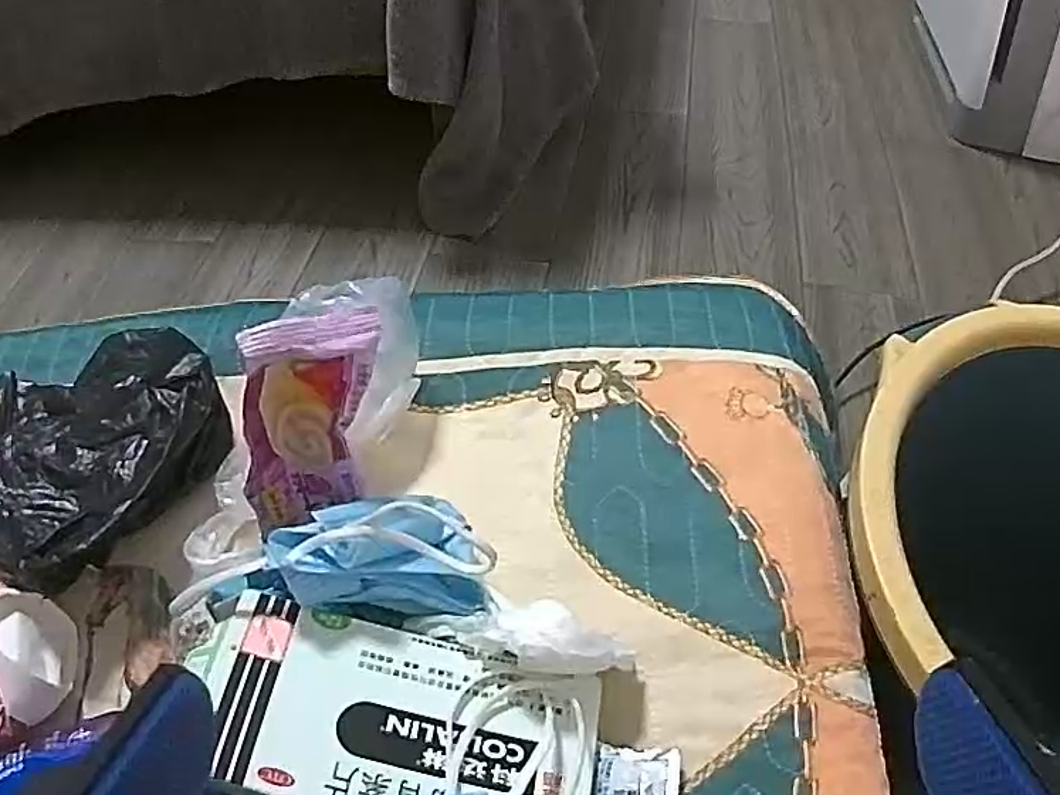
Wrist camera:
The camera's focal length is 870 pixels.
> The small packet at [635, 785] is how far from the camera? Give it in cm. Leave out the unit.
26.8
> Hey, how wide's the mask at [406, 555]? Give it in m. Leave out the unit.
0.037
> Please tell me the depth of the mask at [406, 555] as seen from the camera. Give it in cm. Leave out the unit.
29.4
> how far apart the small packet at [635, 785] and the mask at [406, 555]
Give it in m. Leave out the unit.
0.109
